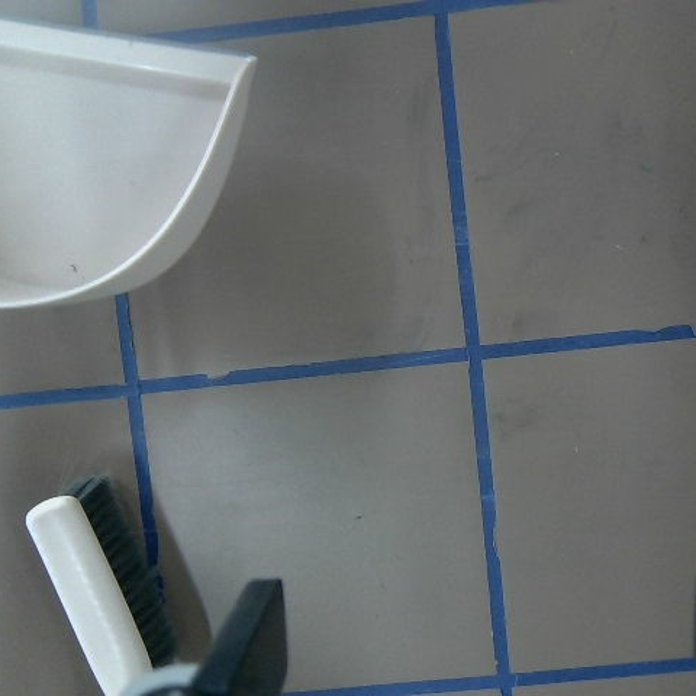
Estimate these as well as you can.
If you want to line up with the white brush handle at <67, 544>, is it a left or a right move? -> Left.
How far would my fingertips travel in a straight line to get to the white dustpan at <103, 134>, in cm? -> Approximately 43.6 centimetres.
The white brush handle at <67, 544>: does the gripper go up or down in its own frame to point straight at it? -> Down.
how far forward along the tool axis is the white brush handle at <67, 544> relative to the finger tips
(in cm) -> Approximately 26.1 centimetres.
